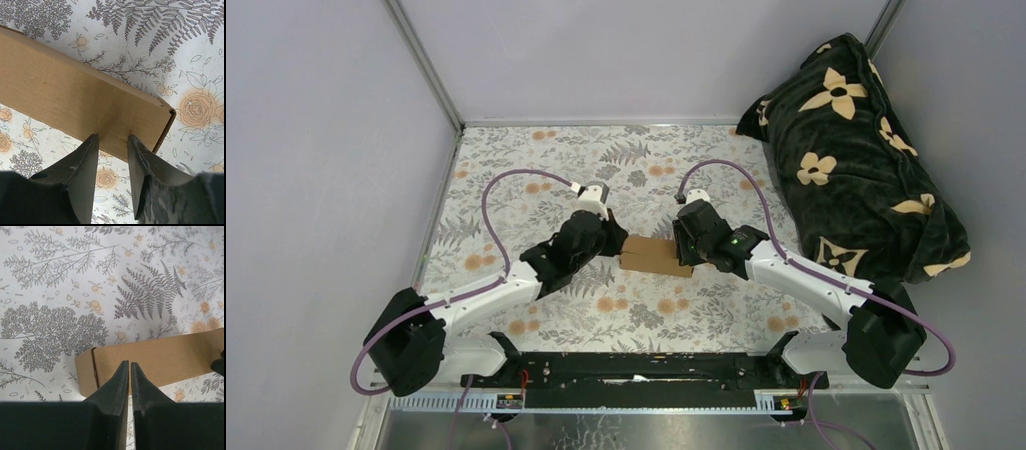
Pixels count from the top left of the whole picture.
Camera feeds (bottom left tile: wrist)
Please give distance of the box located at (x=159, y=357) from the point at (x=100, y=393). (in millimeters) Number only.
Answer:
133
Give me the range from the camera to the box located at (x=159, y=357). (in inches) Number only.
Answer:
8.2
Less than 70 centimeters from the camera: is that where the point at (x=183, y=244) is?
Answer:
Yes.
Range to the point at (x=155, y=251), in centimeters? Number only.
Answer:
34.9
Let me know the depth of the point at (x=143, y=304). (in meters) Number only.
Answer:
0.320
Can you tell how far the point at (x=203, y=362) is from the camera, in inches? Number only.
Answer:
8.8
